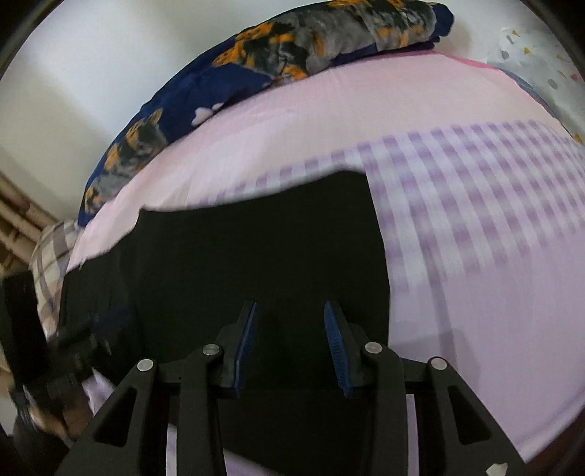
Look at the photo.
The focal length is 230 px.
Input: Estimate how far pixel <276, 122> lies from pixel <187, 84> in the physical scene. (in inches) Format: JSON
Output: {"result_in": 8.6}
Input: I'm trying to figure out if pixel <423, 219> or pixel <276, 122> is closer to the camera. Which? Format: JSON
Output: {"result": "pixel <423, 219>"}
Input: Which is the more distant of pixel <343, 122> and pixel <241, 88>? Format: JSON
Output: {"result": "pixel <241, 88>"}
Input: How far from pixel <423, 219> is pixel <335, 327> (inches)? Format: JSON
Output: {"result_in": 3.8}
